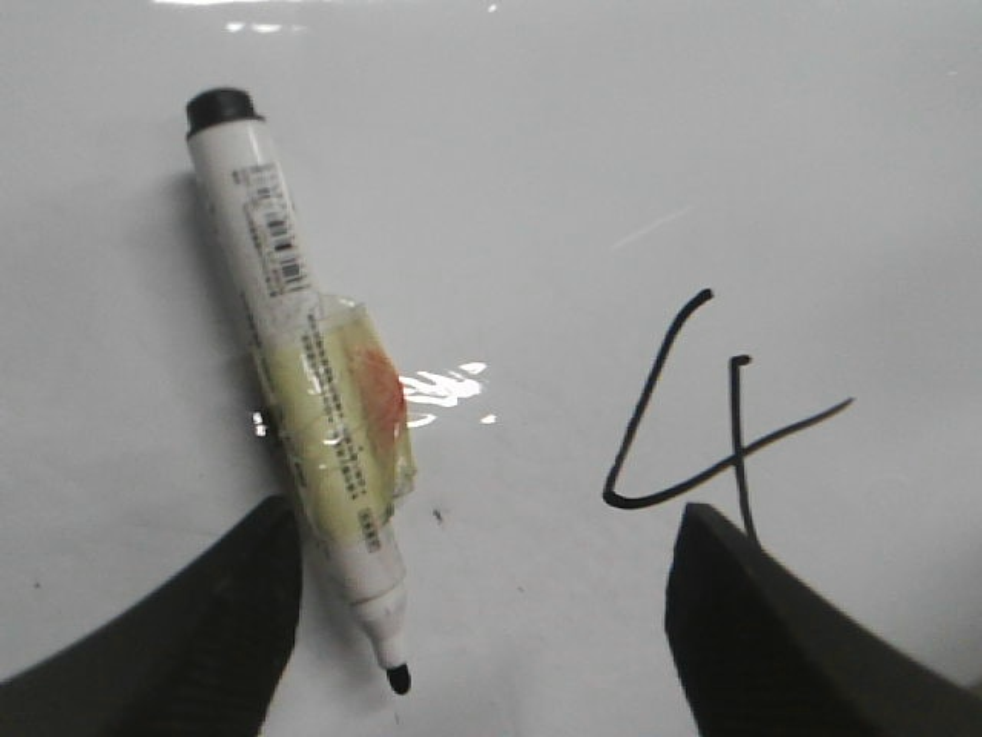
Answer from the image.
What's the straight-line gap from fingertip to the marker (inches)?
2.1 in
